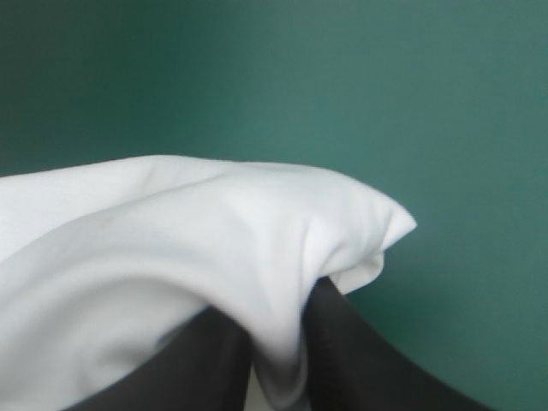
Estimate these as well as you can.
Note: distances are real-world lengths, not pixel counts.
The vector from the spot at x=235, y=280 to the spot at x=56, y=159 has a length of 0.113 m.
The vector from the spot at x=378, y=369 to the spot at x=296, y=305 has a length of 0.031 m.
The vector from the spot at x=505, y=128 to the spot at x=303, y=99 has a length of 0.077 m.
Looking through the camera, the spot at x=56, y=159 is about 0.175 m away.
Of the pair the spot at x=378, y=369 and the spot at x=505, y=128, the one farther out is the spot at x=505, y=128.
